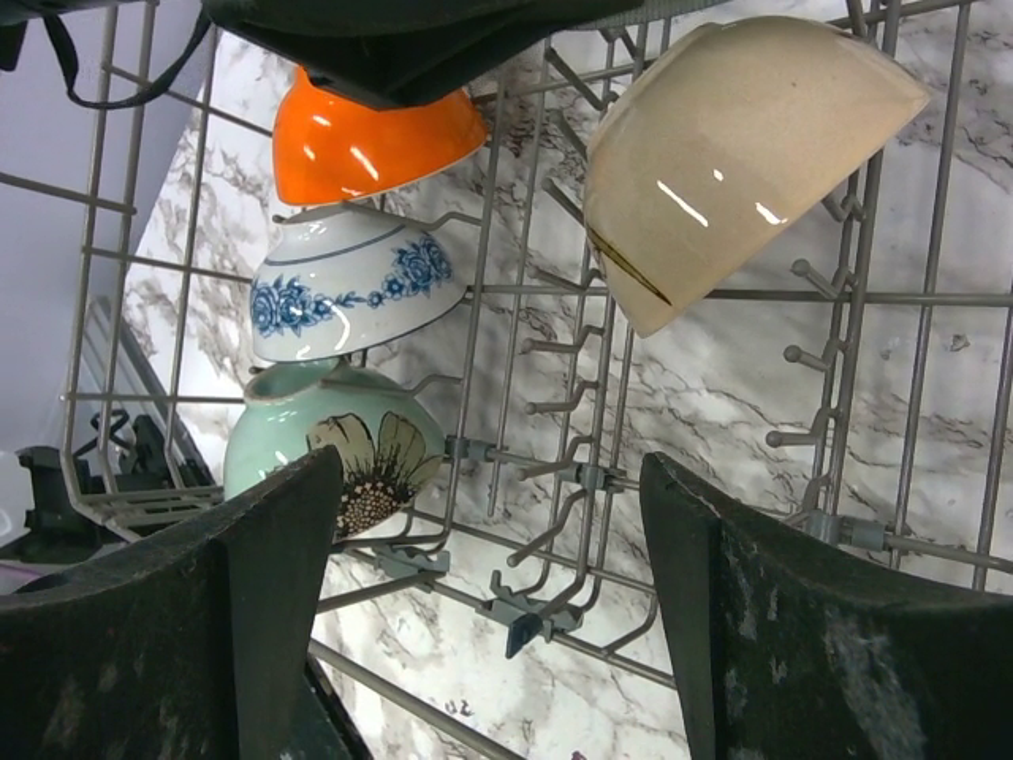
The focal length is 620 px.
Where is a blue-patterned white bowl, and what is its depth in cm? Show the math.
Position in the image: (353, 277)
Opposite edges: (250, 293), (452, 263)
Size in pixels = √((452 - 250)² + (293 - 263)²) = 204 px
Real size ≈ 10.0 cm
Distance = focal length · real size / size in pixels = 620 · 10.0 / 204 = 30.4 cm
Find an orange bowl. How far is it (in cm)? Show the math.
Position in the image: (339, 149)
Opposite edges: (275, 133), (461, 159)
Size in pixels = √((461 - 275)² + (159 - 133)²) = 188 px
Real size ≈ 9.6 cm
Distance = focal length · real size / size in pixels = 620 · 9.6 / 188 = 31.7 cm
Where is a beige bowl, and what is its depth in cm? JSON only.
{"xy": [757, 111], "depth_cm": 16.6}
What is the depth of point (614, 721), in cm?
32.3
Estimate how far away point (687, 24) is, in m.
0.321
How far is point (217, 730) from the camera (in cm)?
8.8
